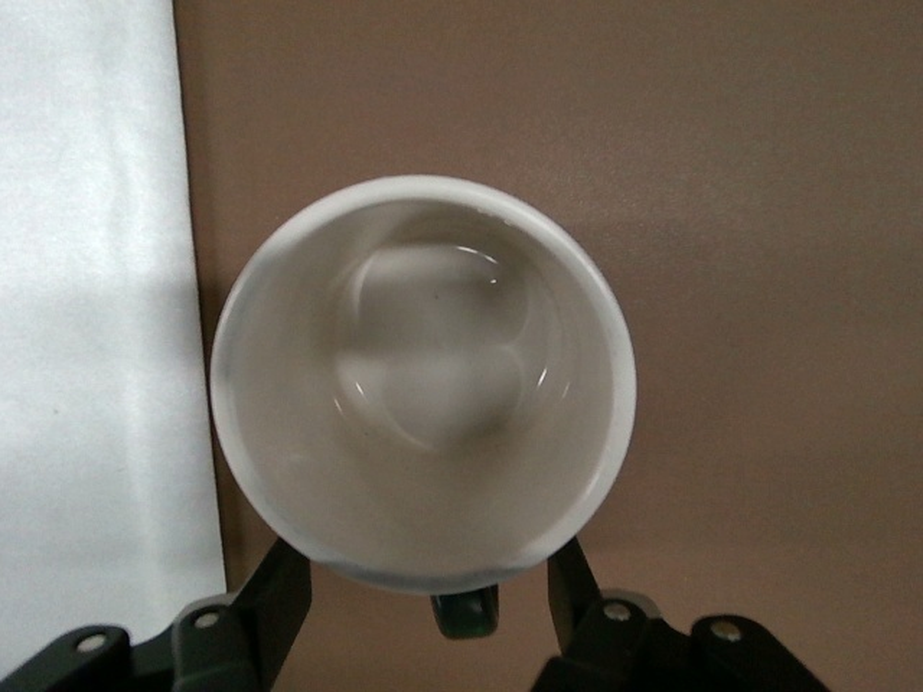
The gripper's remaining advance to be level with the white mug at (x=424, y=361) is 0.051 meters.
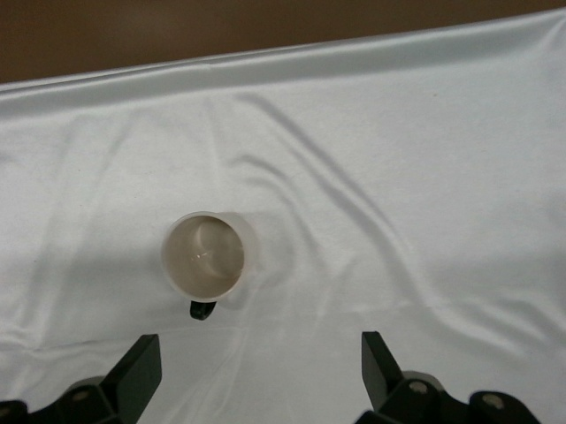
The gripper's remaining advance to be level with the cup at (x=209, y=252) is 0.276 meters.
